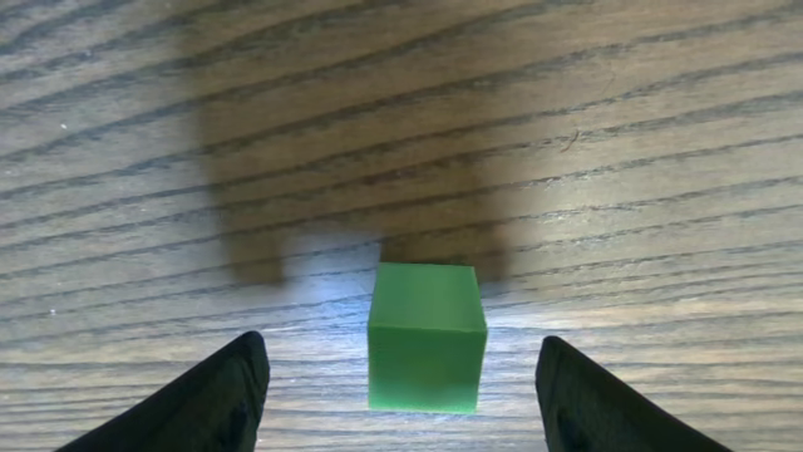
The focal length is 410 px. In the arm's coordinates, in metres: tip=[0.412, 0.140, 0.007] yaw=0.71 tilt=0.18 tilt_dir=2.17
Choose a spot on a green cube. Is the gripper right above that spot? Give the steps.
Green cube: pixel (427, 335)
Where the gripper would land: (403, 351)
Offset right in the image ~ 0.006 m
Offset up in the image ~ 0.010 m
Image right, in the arm's axes = (cos(yaw), sin(yaw)) = (cos(0.71), sin(0.71)) = (0.758, 0.652)
Image up, in the arm's axes = (-sin(yaw), cos(yaw)) = (-0.652, 0.758)
Move = offset right * image right + offset up * image up = 0.006 * (0.758, 0.652) + 0.010 * (-0.652, 0.758) = (-0.002, 0.011) m
Target = tip + move = (0.412, 0.140) + (-0.002, 0.011) = (0.410, 0.151) m
Distance to move = sqrt((-0.002)**2 + 0.011**2) = 0.011 m
Lined up (within 0.02 m)? 0.011 < 0.02, so yes
